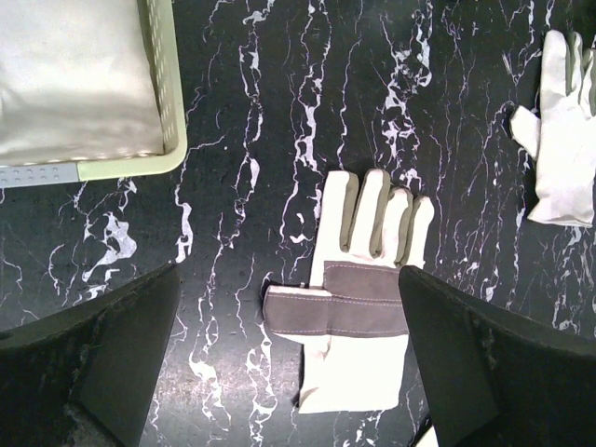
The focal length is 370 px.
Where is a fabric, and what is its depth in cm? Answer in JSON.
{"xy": [77, 93], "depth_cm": 26.1}
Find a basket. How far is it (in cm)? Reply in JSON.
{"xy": [158, 14], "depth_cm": 23.3}
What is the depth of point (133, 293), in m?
0.107
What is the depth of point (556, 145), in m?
0.479
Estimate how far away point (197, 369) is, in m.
0.335
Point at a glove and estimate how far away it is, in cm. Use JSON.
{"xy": [346, 318], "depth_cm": 37.0}
